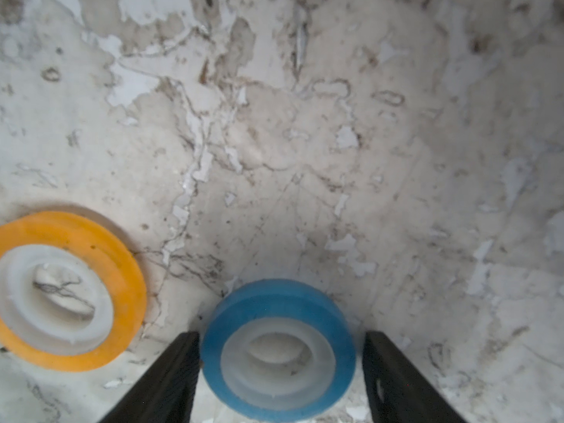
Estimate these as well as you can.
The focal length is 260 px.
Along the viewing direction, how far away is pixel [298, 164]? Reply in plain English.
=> Approximately 7.8 centimeters.
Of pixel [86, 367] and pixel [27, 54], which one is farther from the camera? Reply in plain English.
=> Pixel [86, 367], I'd say.
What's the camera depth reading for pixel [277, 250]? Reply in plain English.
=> Roughly 8.7 centimeters from the viewpoint.
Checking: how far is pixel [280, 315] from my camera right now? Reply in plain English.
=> About 8.5 centimeters from the camera.
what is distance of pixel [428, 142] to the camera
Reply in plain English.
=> The depth is 7.6 centimeters.
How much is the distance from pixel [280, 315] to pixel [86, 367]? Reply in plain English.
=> 7.3 centimeters or so.
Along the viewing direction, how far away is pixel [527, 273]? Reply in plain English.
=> 9.1 centimeters, roughly.
